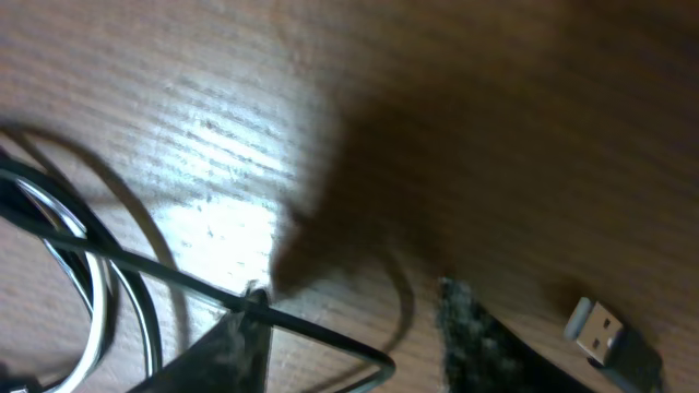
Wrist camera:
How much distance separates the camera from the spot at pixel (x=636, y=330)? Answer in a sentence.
It's 10.1 centimetres away.
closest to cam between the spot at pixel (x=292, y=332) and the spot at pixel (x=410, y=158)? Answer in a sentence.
Pretty sure it's the spot at pixel (x=410, y=158).
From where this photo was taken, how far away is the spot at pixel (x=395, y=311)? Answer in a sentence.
It's roughly 10.4 centimetres from the lens.
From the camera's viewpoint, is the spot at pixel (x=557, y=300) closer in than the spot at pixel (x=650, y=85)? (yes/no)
no
